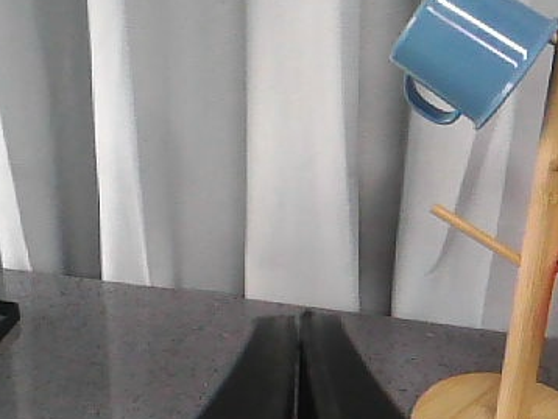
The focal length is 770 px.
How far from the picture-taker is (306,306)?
0.689 metres

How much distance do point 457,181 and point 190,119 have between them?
23.3 centimetres

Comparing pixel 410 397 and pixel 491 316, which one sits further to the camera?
pixel 491 316

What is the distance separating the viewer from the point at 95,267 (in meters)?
0.760

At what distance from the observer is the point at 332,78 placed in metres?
0.588

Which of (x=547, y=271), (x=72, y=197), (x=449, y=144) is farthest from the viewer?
(x=72, y=197)

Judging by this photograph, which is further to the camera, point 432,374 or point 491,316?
point 491,316

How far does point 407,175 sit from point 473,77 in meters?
0.222

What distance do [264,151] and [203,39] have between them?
0.346 ft

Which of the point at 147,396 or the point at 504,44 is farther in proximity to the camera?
the point at 147,396

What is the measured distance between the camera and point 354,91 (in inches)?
23.46

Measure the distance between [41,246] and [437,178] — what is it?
37.9 centimetres

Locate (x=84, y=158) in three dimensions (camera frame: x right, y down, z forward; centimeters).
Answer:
(-17.9, -4.8, 71.4)

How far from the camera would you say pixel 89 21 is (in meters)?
0.615

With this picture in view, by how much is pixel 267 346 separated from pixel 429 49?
342 mm

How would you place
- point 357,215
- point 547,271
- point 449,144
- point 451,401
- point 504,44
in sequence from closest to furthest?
1. point 504,44
2. point 547,271
3. point 451,401
4. point 449,144
5. point 357,215

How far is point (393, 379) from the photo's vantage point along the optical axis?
0.589 meters

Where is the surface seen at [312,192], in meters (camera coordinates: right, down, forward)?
(0.028, -0.014, 0.640)

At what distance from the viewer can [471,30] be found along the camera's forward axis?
40.3 cm

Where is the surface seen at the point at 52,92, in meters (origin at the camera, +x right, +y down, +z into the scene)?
(-0.202, -0.104, 0.688)

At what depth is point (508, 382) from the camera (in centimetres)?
50.3

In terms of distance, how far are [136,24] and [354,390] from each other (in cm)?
55.5

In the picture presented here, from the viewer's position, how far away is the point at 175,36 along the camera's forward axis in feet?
2.062
